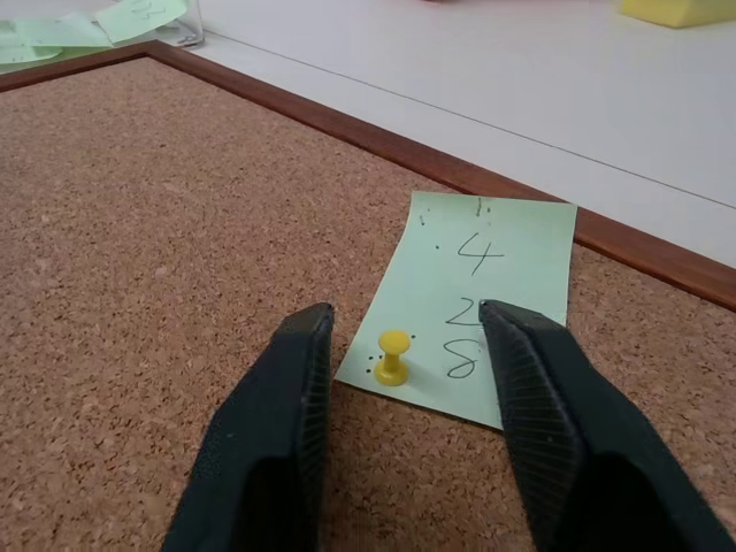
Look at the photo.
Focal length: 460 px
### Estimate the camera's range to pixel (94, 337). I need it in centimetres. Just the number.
11.1

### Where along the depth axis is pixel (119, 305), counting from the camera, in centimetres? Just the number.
11.9

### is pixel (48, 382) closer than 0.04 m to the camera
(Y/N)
N

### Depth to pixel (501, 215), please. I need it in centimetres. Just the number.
14.5

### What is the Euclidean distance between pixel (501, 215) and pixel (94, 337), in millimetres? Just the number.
120

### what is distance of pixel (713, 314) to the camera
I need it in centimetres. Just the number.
12.3

